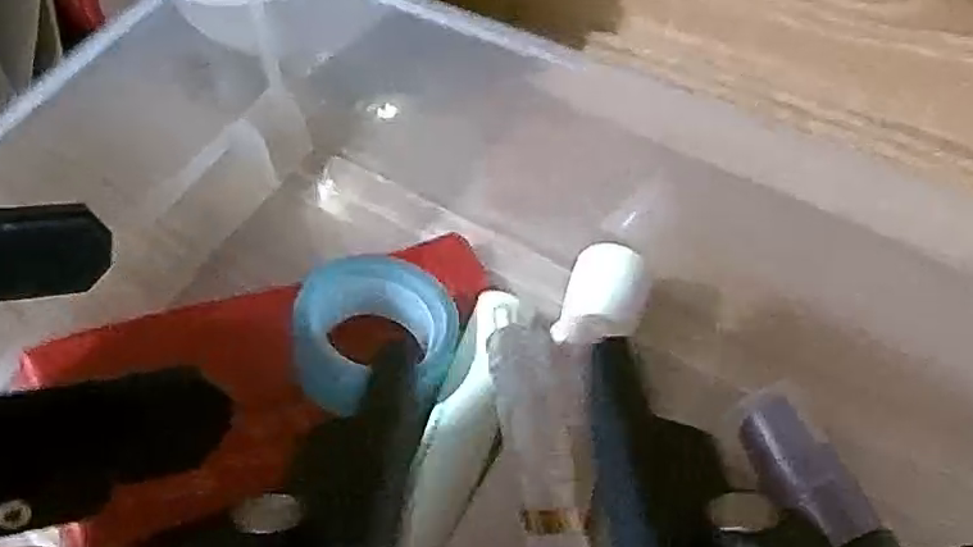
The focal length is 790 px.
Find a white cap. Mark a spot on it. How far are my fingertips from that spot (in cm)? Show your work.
Where the fingertips would meet: pixel (500, 388), depth ≈ 12.9 cm
White cap: pixel (612, 281), depth ≈ 19.4 cm
Ahead = object depth − fingertip depth = 19.4 − 12.9 = 6.5 cm
Right of the fingertips ≈ 2.8 cm
Down from the fingertips ≈ -0.9 cm
Total distance = √(ahead² + right² + down²) = √(6.5² + 2.8² + (-0.9)²) = 7.1 cm
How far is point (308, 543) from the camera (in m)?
0.080
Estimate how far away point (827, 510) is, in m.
0.150
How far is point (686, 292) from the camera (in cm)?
20.7
